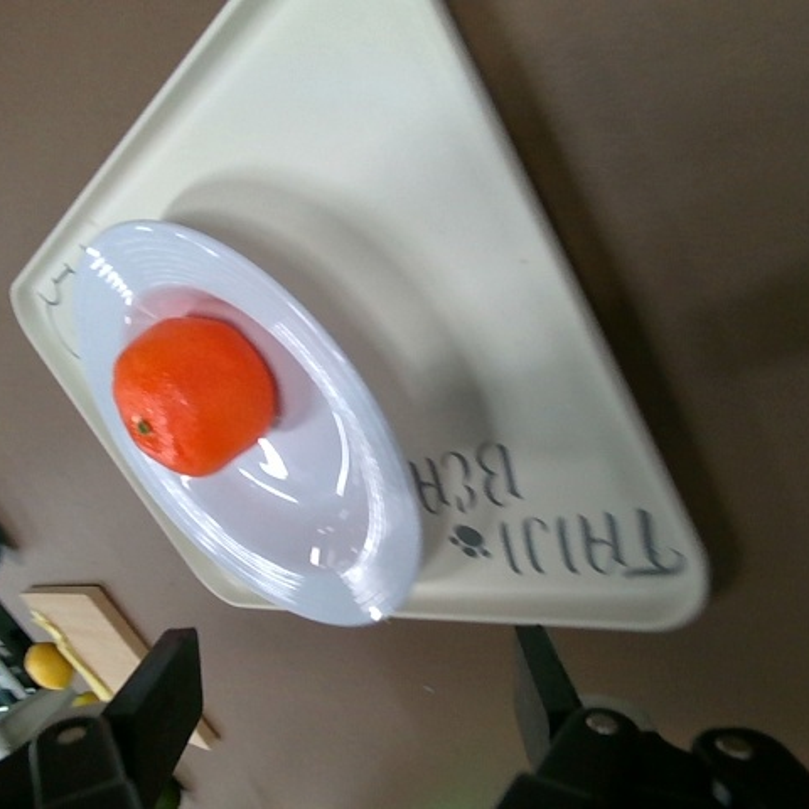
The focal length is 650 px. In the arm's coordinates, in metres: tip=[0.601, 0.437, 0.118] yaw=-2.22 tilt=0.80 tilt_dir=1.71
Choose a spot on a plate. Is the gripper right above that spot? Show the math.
Plate: at (353, 506)
Where the gripper would land: (547, 418)
Offset right in the image ≈ -0.089 m
Offset up in the image ≈ -0.091 m
Image right, in the arm's axes = (cos(yaw), sin(yaw)) = (cos(-2.22), sin(-2.22)) = (-0.605, -0.797)
Image up, in the arm's axes = (-sin(yaw), cos(yaw)) = (0.797, -0.605)
Move = offset right × image right + offset up × image up = -0.089 × (-0.605, -0.797) + (-0.091) × (0.797, -0.605) = (-0.019, 0.126) m
Target = tip + move = (0.601, 0.437) + (-0.019, 0.126) = (0.582, 0.563) m
Distance to move = √((-0.019)² + 0.126²) = 0.127 m
Lined up (within 0.02 m)? 0.127 ≥ 0.02, so no
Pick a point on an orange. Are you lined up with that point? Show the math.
Orange: at (191, 395)
Where the gripper would land: (547, 418)
Offset right in the image ≈ -0.138 m
Offset up in the image ≈ -0.017 m (as if seen from straight overhead; perspective puts the point's pixel above the landing spot)
Image right, in the arm's axes = (cos(yaw), sin(yaw)) = (cos(-2.22), sin(-2.22)) = (-0.605, -0.797)
Image up, in the arm's axes = (-sin(yaw), cos(yaw)) = (0.797, -0.605)
Move = offset right × image right + offset up × image up = -0.138 × (-0.605, -0.797) + (-0.017) × (0.797, -0.605) = (0.070, 0.120) m
Target = tip + move = (0.601, 0.437) + (0.070, 0.120) = (0.671, 0.557) m
Distance to move = √(0.070² + 0.120²) = 0.139 m
Lined up (within 0.02 m)? 0.139 ≥ 0.02, so no
